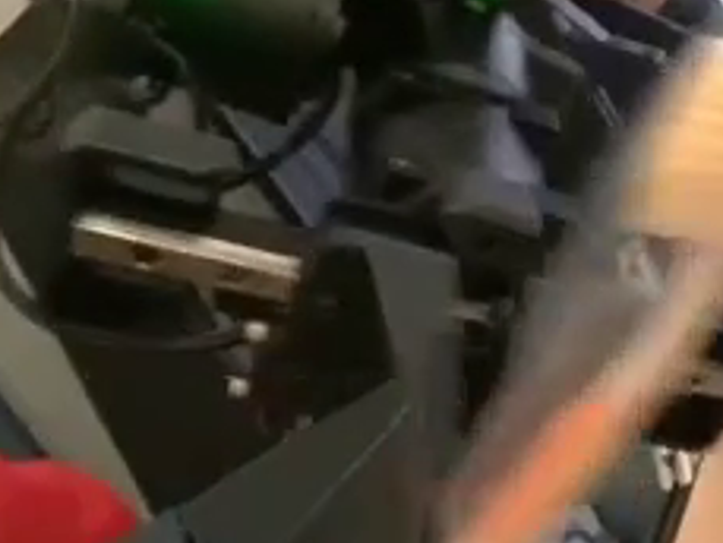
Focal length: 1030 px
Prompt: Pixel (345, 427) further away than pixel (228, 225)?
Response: no

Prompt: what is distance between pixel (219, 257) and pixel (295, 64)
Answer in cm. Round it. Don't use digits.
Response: eight centimetres

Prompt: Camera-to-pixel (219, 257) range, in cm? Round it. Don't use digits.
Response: twenty-three centimetres

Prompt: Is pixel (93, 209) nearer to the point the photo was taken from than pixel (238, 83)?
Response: yes

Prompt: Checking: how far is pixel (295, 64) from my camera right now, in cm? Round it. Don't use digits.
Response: twenty-nine centimetres

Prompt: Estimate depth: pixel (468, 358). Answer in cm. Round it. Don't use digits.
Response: twenty-one centimetres

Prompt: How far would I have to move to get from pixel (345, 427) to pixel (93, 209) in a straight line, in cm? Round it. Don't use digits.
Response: fifteen centimetres

